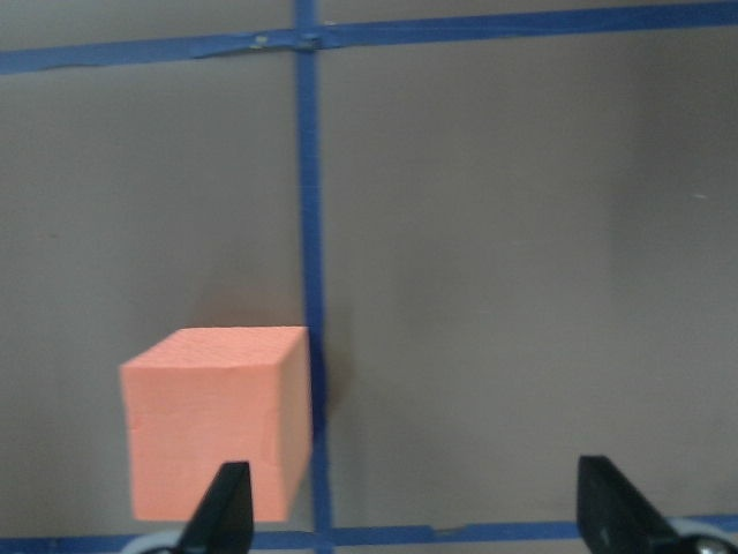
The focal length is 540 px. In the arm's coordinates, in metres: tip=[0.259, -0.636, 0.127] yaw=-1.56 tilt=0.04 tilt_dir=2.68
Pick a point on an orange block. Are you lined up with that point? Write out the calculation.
Orange block: at (213, 397)
Where the gripper would land: (398, 351)
Gap right in the picture ≈ -0.077 m
Gap up in the picture ≈ 0.002 m
Picture right, in the arm's axes = (cos(yaw), sin(yaw)) = (cos(-1.56), sin(-1.56)) = (0.011, -1.000)
Picture up, in the arm's axes = (-sin(yaw), cos(yaw)) = (1.000, 0.011)
Move = gap right × picture right + gap up × picture up = -0.077 × (0.011, -1.000) + 0.002 × (1.000, 0.011) = (0.001, 0.077) m
Goal = tip + move = (0.259, -0.636) + (0.001, 0.077) = (0.260, -0.559) m
Length of the move = √(0.001² + 0.077²) = 0.077 m
Lined up (within 0.02 m)? 0.077 ≥ 0.02, so no
